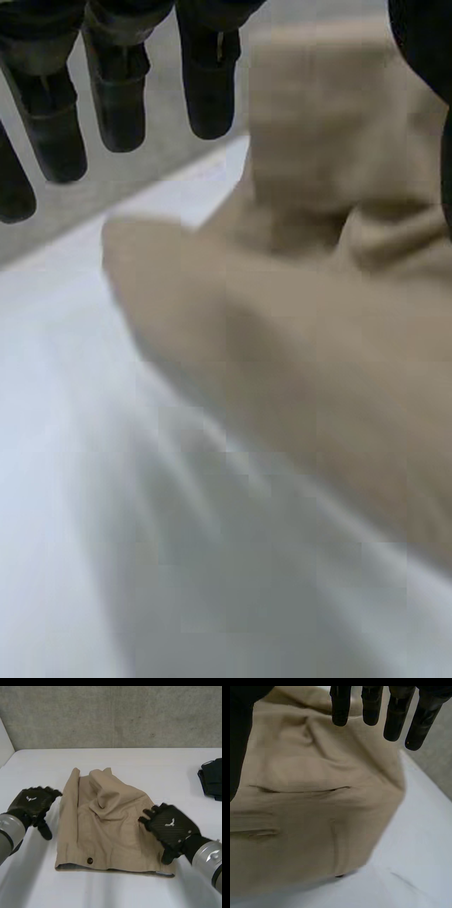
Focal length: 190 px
How far back from the lens is pixel column 401, row 750, in cm? Just the number. 76.2
How far apart, point to point, are pixel column 378, row 831 and pixel column 397, row 892, in cm? Just the number. 8.7
Which has the lower depth value, pixel column 317, row 904 or pixel column 397, row 892? pixel column 317, row 904
